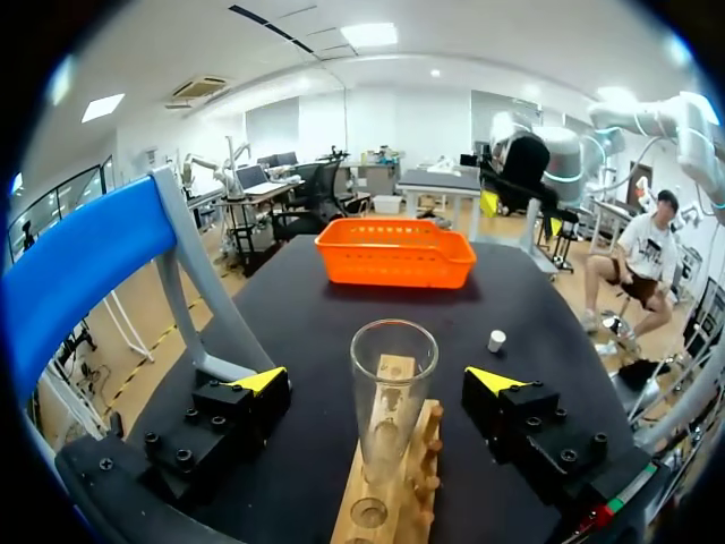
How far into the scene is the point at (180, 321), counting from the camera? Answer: ~222 millimetres.
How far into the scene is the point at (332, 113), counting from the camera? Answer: ~4165 millimetres.
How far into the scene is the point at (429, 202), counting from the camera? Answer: ~3762 millimetres.
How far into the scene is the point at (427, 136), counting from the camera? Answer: ~4160 millimetres.
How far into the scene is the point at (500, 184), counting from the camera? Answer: ~306 millimetres.
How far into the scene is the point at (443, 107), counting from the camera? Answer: ~3770 millimetres.
